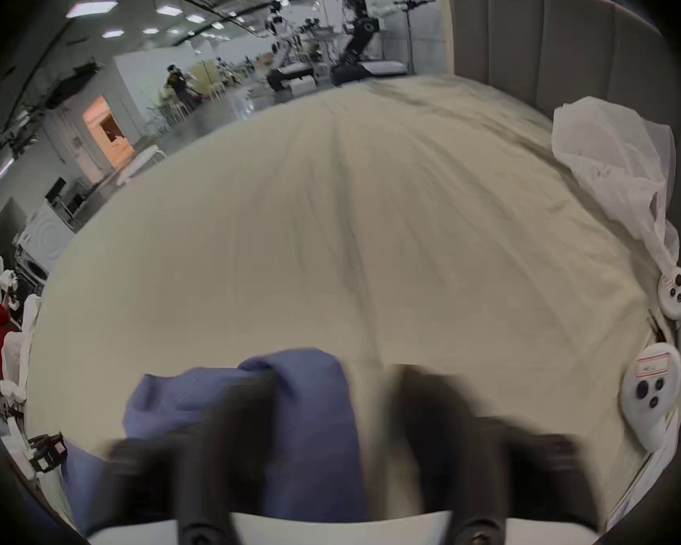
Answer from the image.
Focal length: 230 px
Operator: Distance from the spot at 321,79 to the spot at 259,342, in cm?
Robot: Close to 357.1 centimetres.
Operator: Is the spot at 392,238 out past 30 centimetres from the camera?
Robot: No.
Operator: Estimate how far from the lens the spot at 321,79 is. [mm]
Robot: The depth is 2412 millimetres.
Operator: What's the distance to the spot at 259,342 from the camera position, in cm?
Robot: Depth: 14.1 centimetres.
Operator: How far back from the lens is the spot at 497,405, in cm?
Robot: The depth is 9.4 centimetres.
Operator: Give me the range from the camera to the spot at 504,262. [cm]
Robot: 13.9 centimetres or so.
